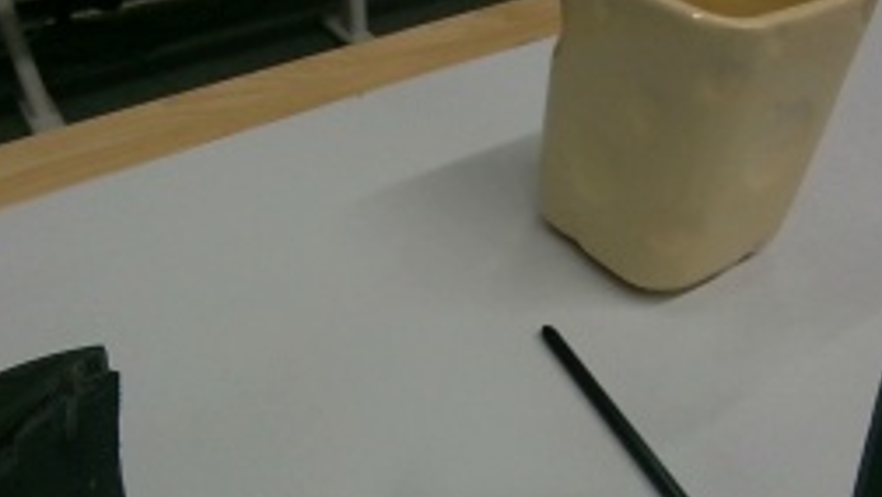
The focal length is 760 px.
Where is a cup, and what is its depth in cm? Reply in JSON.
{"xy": [712, 19], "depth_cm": 22.1}
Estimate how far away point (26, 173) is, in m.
0.40
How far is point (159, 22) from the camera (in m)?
1.97
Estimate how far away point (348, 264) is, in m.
0.32
